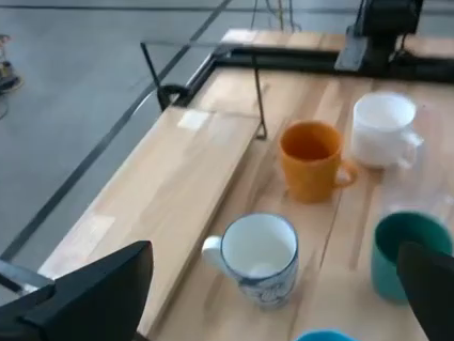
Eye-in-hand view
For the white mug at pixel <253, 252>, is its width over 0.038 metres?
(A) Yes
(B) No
A
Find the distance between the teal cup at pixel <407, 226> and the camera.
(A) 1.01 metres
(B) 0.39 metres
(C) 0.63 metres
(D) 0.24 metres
B
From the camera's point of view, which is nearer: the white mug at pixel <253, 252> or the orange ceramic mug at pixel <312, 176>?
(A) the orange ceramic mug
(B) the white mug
B
